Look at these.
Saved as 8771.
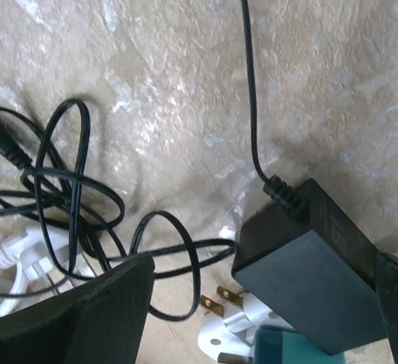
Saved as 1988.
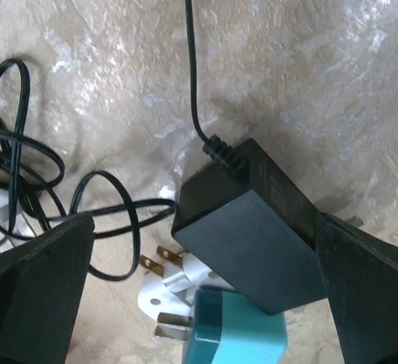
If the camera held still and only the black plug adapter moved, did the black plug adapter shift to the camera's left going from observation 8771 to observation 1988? Yes
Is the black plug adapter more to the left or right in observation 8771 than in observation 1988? Right
